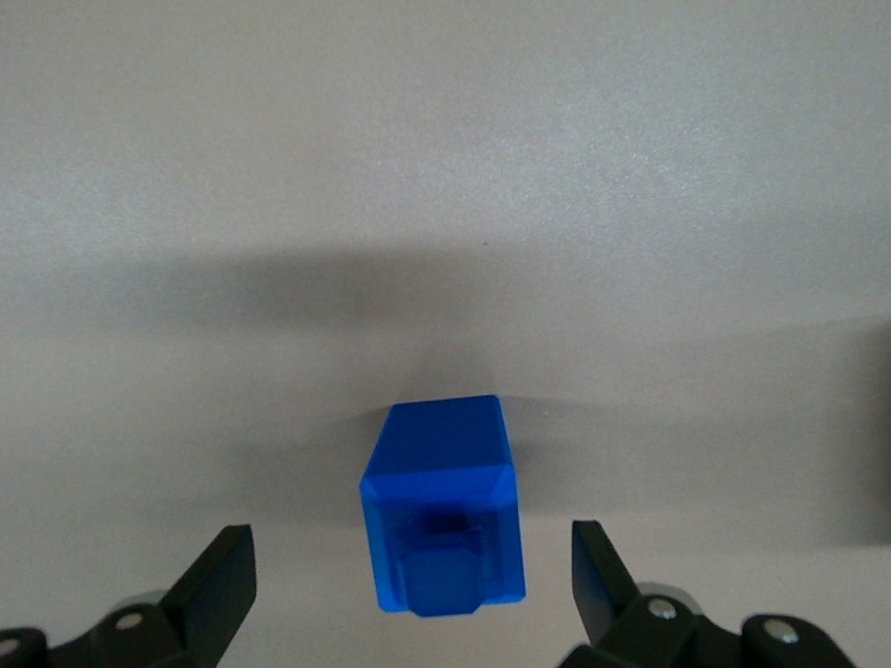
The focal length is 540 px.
- Shift the hand to face the blue block at pixel (442, 501): how much over and up or down? Answer in a sentence.
- 7 millimetres right and 3 millimetres up should do it.
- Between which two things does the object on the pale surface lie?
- Between the two black gripper fingers.
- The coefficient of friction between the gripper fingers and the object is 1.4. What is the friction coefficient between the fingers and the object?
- The coefficient of friction is 1.4.
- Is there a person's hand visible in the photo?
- No, there isn't.
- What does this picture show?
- A blue block-like object sits on a plain pale grey surface, with two black gripper fingers reaching in from the bottom of the view.
